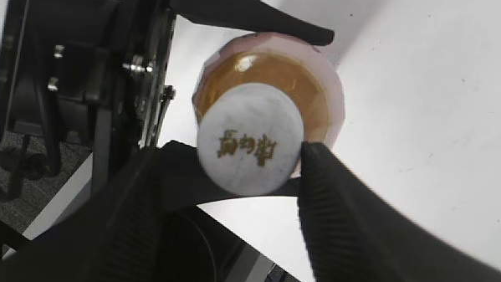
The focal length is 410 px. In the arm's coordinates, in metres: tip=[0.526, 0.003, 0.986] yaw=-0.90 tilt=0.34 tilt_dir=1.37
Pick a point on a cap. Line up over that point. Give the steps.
Cap: at (250, 137)
Spot straight below the gripper: (231, 176)
Error right in the picture ≈ 0.007 m
Error up in the picture ≈ 0.014 m
Picture right, in the arm's axes = (cos(yaw), sin(yaw)) = (cos(-0.90), sin(-0.90)) = (0.622, -0.783)
Picture up, in the arm's axes = (-sin(yaw), cos(yaw)) = (0.783, 0.622)
Move = error right × picture right + error up × picture up = 0.007 × (0.622, -0.783) + 0.014 × (0.783, 0.622) = (0.015, 0.003) m
Target = tip + move = (0.526, 0.003) + (0.015, 0.003) = (0.541, 0.006) m
Distance to move = √(0.015² + 0.003²) = 0.015 m
Lined up to begin with (within 0.02 m)? 0.015 < 0.02, so yes
